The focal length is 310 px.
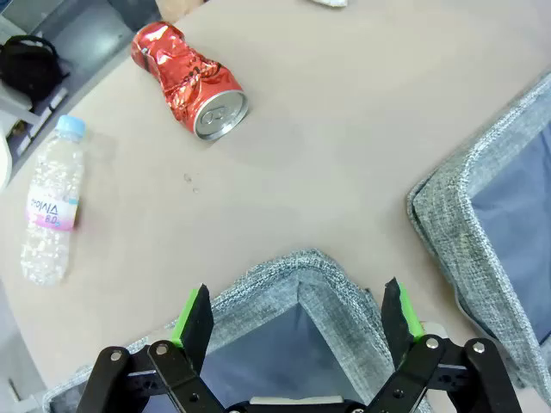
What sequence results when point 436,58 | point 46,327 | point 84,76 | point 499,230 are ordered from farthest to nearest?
point 84,76, point 46,327, point 436,58, point 499,230

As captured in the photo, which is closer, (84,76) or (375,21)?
(375,21)

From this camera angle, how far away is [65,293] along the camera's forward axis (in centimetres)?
27.2

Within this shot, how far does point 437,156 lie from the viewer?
23.0 cm

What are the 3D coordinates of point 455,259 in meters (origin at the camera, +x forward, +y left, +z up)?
(0.171, -0.109, -0.030)

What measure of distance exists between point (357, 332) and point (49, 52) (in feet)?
6.28

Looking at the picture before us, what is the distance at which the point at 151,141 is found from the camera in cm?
27.2

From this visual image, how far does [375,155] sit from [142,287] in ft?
0.76

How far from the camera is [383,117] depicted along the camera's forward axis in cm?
24.0

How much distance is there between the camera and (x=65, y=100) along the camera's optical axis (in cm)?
125.7

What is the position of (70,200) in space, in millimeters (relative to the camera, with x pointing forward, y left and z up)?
(259, 206, 11)

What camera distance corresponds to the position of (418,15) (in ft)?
0.80

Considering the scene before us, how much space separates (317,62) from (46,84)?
5.696 ft

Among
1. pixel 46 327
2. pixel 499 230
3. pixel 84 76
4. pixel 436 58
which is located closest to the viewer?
pixel 499 230

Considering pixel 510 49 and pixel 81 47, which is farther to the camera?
pixel 81 47

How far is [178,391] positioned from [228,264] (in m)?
0.17

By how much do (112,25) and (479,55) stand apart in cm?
171.2

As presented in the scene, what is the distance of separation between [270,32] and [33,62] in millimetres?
1656

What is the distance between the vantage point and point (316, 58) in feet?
0.84

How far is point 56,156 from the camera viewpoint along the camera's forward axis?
24.5cm

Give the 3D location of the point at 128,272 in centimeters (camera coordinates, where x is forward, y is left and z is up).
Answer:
(26.1, 14.0, -5.6)

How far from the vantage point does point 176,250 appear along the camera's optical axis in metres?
0.26

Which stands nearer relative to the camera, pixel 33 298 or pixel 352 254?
pixel 352 254
